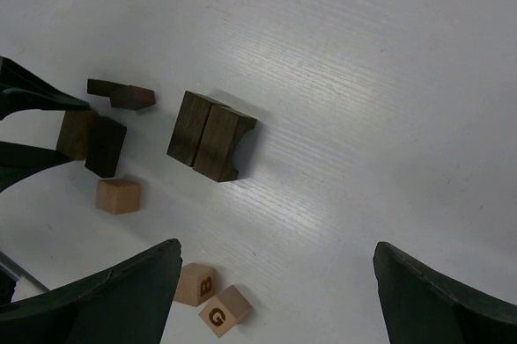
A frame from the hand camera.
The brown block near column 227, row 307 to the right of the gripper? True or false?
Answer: false
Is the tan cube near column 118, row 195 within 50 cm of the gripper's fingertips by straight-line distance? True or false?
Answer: true
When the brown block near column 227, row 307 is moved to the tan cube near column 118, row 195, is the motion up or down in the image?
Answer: up
